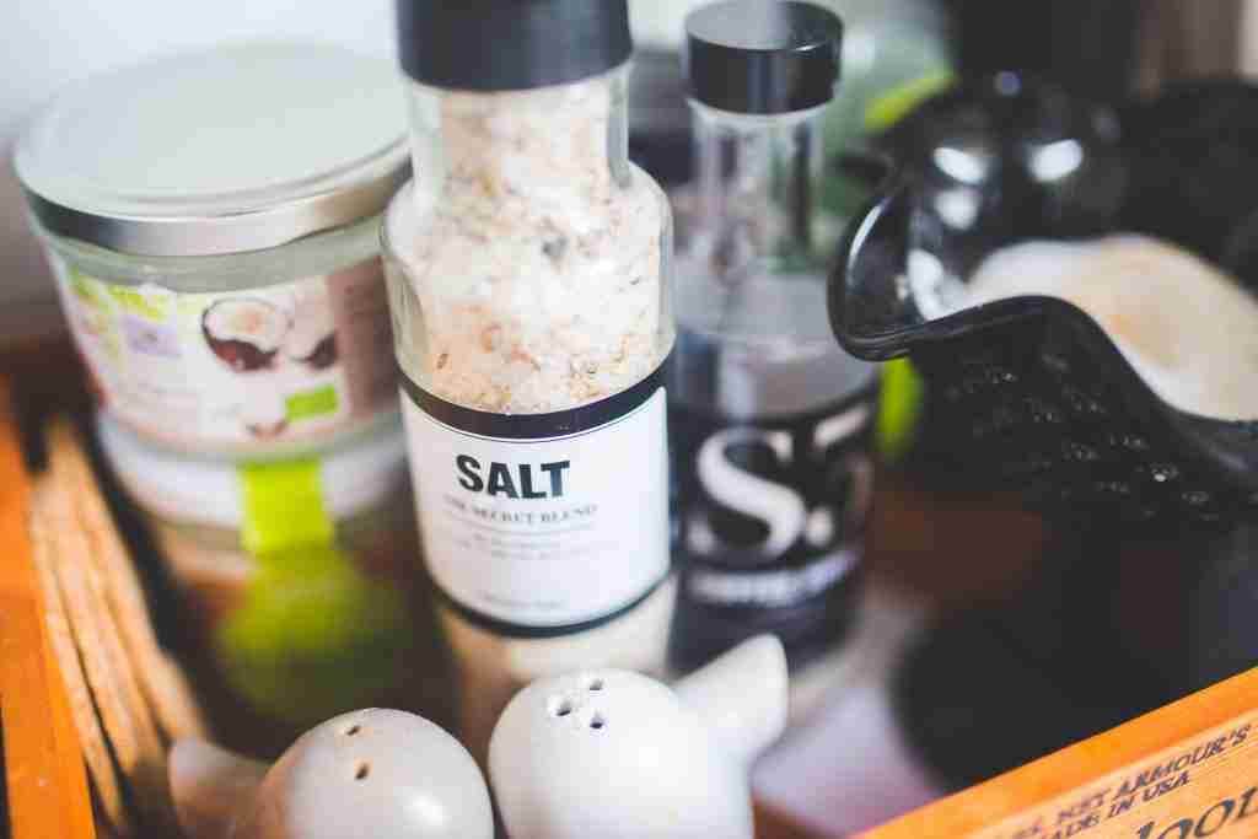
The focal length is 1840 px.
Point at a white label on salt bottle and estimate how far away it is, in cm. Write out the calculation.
Pixel: (543, 506)
Edge pixels: (418, 495), (667, 516)
Apparent span = √((667 − 418)² + (516 − 495)²) = 250 px
True span ≈ 5.8 cm
Depth = focal length × true span ÷ apparent span = 1840 × 5.8 ÷ 250 = 42.7 cm
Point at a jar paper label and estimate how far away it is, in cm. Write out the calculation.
Pixel: (237, 358)
Edge pixels: (79, 348), (393, 365)
Apparent span = √((393 − 79)² + (365 − 348)²) = 314 px
True span ≈ 7.8 cm
Depth = focal length × true span ÷ apparent span = 1840 × 7.8 ÷ 314 = 45.7 cm
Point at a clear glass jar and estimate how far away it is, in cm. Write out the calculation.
Pixel: (531, 349)
Edge pixels: (516, 92), (552, 630)
Apparent span = √((552 − 516)² + (630 − 92)²) = 539 px
True span ≈ 12.0 cm
Depth = focal length × true span ÷ apparent span = 1840 × 12.0 ÷ 539 = 41.0 cm
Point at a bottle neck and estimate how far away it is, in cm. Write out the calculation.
Pixel: (522, 141)
Edge pixels: (412, 149), (628, 134)
Apparent span = √((628 − 412)² + (149 − 134)²) = 217 px
True span ≈ 4.6 cm
Depth = focal length × true span ÷ apparent span = 1840 × 4.6 ÷ 217 = 39.0 cm
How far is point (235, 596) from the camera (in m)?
0.494
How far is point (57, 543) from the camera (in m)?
0.471
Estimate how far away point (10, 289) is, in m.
0.542
